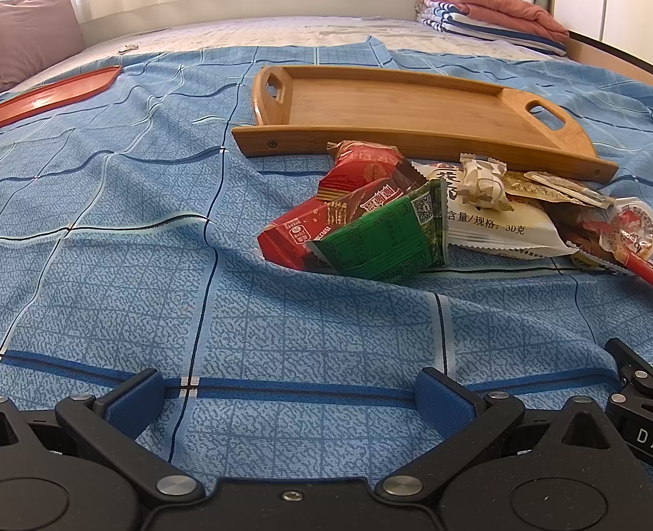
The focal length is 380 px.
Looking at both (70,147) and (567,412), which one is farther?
(70,147)

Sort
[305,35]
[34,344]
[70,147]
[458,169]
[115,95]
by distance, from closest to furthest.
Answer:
[34,344] < [458,169] < [70,147] < [115,95] < [305,35]

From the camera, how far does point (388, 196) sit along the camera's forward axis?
0.656 feet

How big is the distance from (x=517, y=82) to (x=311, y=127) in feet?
1.782

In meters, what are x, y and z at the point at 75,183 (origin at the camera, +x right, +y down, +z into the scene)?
(-0.214, -0.075, 0.276)

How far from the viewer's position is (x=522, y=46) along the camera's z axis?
1.126 meters

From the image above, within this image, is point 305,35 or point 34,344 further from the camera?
point 305,35

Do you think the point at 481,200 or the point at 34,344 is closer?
the point at 34,344

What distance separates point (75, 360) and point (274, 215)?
14.3 cm

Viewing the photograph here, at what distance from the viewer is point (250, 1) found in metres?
1.298

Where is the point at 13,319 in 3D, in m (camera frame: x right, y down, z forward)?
(-0.173, 0.028, 0.160)

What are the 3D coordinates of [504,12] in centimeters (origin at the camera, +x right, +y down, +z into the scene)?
(67.9, -94.1, 108.4)

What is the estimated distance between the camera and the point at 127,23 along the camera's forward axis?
1.242m

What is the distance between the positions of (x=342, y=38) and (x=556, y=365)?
3.177 feet

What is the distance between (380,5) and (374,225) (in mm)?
1629

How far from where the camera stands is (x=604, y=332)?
178 millimetres

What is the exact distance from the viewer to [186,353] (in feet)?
0.515

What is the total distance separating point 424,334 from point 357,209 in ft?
0.234

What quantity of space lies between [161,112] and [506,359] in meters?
0.417

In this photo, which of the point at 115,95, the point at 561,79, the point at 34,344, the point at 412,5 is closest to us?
the point at 34,344

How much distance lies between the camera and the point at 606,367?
0.151 m

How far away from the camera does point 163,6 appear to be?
4.058 feet

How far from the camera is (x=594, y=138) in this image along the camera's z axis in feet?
1.385
